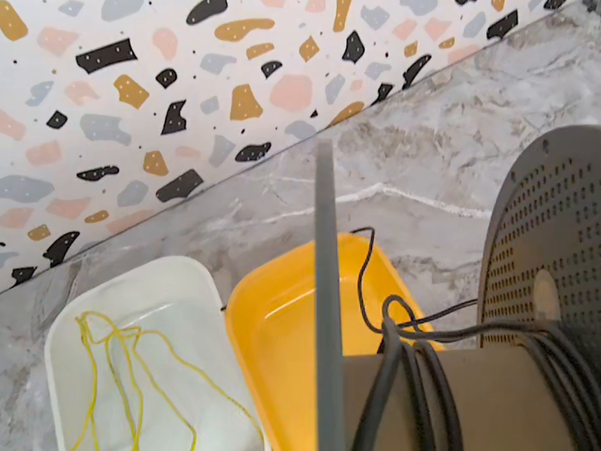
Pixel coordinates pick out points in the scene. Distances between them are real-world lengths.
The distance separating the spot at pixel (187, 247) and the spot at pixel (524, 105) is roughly 17.9 in.
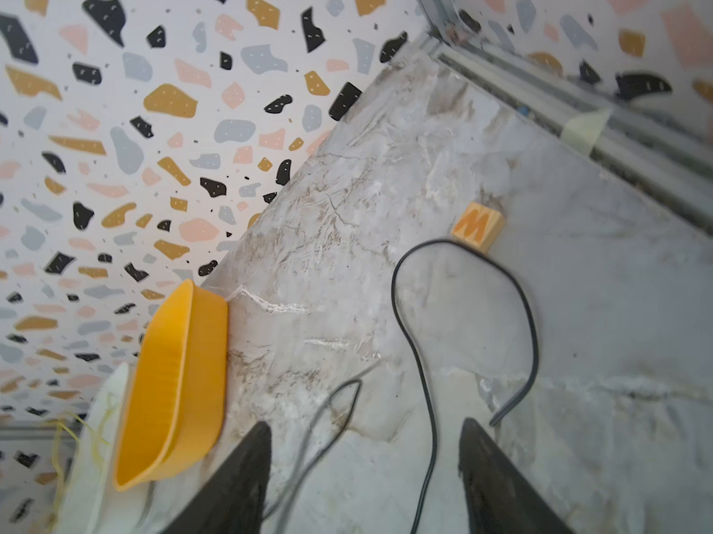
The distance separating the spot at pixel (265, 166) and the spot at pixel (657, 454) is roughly 20.9 in.
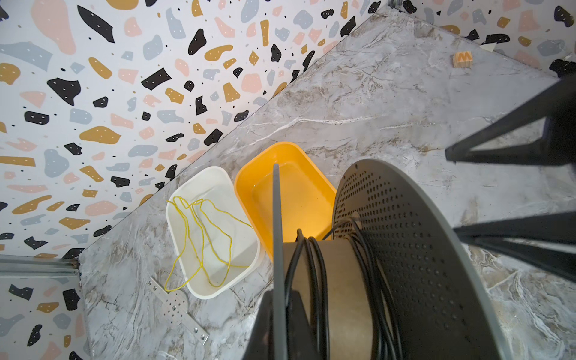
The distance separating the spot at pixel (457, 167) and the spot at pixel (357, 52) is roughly 14.9 in.
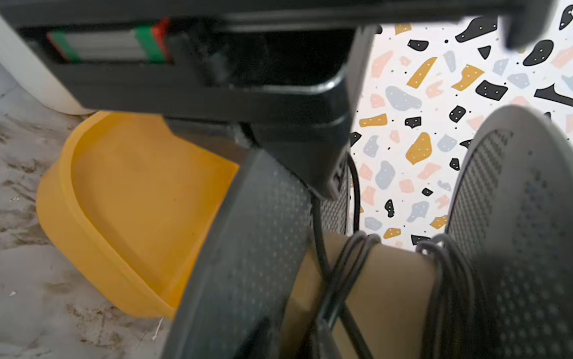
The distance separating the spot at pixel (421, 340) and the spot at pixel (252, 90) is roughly 3.2 in.
